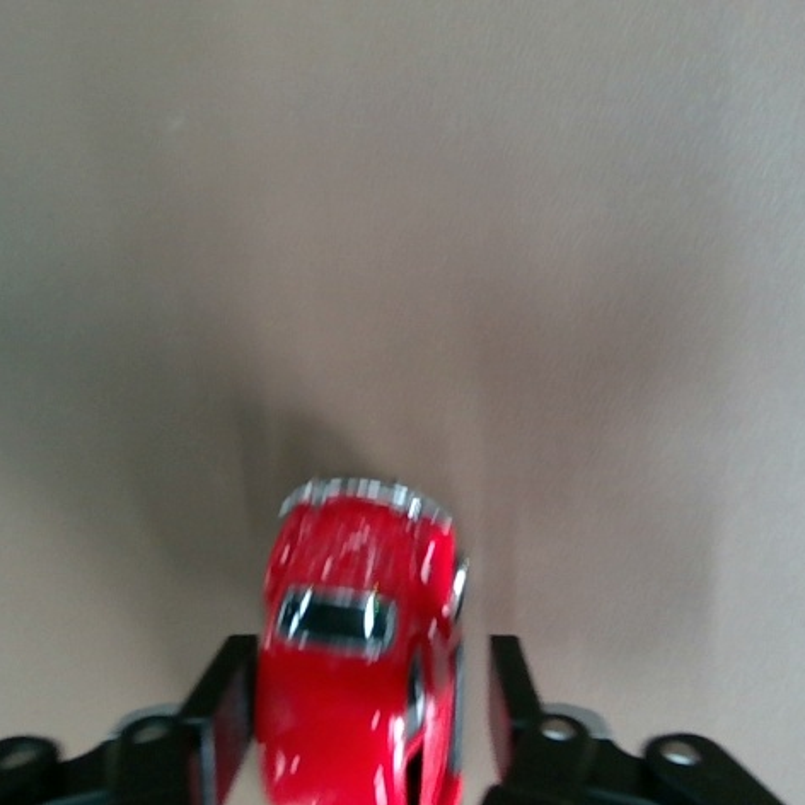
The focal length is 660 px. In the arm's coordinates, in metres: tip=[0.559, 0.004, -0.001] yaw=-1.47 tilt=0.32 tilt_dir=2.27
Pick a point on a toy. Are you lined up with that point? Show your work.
Toy: pixel (360, 672)
Going straight down, the gripper lands at: (371, 666)
Error right in the image ~ 0.009 m
Error up in the image ~ 0.023 m
Image right, in the arm's axes = (cos(yaw), sin(yaw)) = (cos(-1.47), sin(-1.47)) = (0.101, -0.995)
Image up, in the arm's axes = (-sin(yaw), cos(yaw)) = (0.995, 0.101)
Move = error right * image right + error up * image up = 0.009 * (0.101, -0.995) + 0.023 * (0.995, 0.101) = (0.024, -0.007) m
Target = tip + move = (0.559, 0.004) + (0.024, -0.007) = (0.583, -0.003) m
Distance to move = sqrt(0.024**2 + (-0.007)**2) = 0.025 m
Lined up (within 0.02 m)? 0.025 >= 0.02, so no
